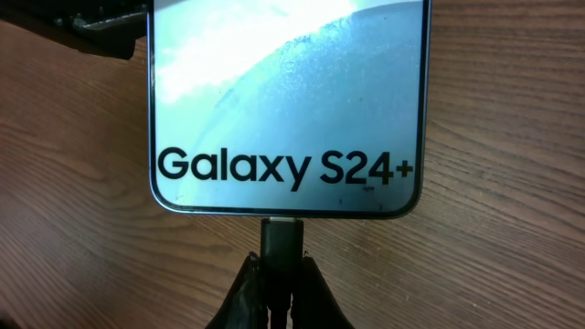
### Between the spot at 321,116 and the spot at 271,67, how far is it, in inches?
0.7 in

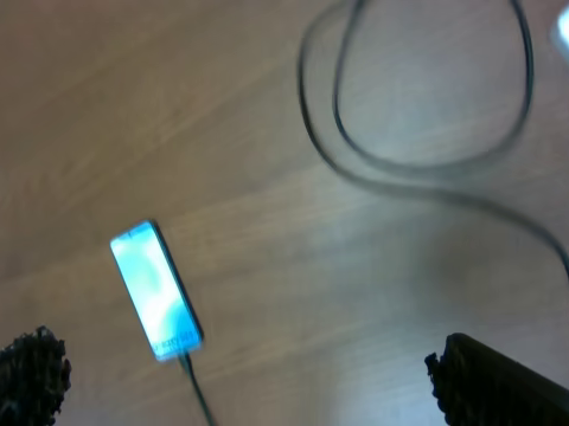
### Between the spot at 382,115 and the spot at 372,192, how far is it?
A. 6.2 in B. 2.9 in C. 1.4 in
B.

